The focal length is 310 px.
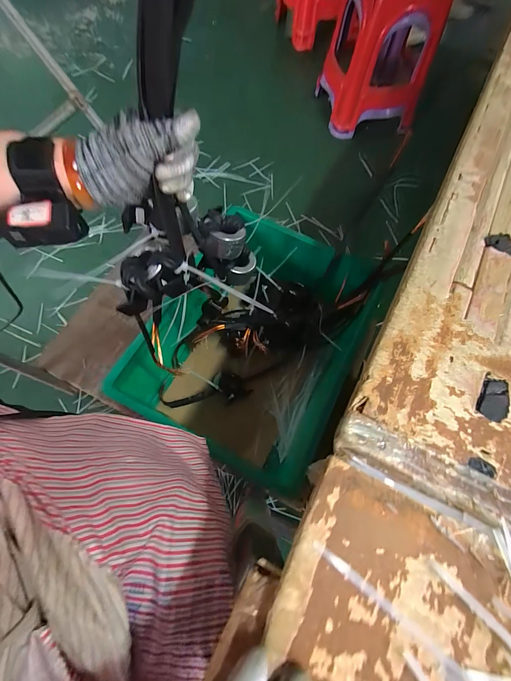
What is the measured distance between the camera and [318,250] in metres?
0.741

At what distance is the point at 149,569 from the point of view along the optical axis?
0.970ft

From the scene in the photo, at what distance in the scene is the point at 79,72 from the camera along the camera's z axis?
56.69 inches

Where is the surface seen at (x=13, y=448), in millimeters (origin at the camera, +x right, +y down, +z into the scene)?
(-244, 109, 308)

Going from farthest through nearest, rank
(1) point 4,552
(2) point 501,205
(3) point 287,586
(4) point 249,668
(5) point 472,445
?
(2) point 501,205 → (1) point 4,552 → (5) point 472,445 → (3) point 287,586 → (4) point 249,668

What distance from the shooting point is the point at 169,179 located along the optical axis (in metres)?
0.301

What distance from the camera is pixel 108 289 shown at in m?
0.950

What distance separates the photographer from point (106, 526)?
29.0 centimetres

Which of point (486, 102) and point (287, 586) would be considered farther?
point (486, 102)

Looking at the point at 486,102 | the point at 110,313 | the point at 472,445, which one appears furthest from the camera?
the point at 110,313

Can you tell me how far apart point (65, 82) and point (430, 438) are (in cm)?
97.8

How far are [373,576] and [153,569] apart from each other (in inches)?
8.27

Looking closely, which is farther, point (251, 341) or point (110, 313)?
point (110, 313)

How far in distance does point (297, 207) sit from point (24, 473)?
1.385 m

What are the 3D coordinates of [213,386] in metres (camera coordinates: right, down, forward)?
(-0.100, 0.111, 0.737)

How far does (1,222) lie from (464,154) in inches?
18.41

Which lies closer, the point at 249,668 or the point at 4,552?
the point at 249,668

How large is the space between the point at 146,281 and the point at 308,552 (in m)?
0.332

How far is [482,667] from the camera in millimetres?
187

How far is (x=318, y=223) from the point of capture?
1169 mm

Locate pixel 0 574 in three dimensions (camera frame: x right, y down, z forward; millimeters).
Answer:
(-213, 196, 256)

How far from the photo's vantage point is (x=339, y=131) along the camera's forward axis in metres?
1.313

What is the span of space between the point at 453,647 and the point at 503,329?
0.756ft
